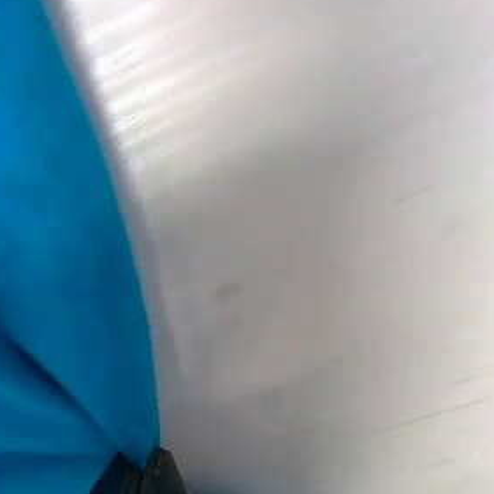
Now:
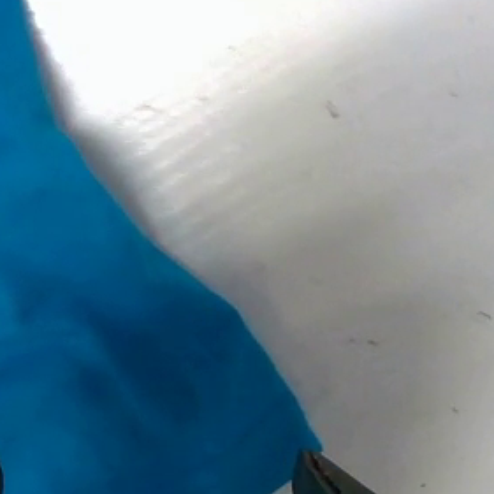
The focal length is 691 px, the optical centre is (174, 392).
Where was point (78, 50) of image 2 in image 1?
out of view
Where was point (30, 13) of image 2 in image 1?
out of view
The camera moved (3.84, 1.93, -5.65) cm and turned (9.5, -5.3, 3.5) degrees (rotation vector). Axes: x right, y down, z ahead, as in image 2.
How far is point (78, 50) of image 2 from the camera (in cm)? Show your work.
Same point in image 1: out of view, so can't triangulate
Depth ≈ 15.2 cm
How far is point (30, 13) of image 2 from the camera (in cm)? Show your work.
Same point in image 1: out of view, so can't triangulate
Depth ≈ 14.9 cm
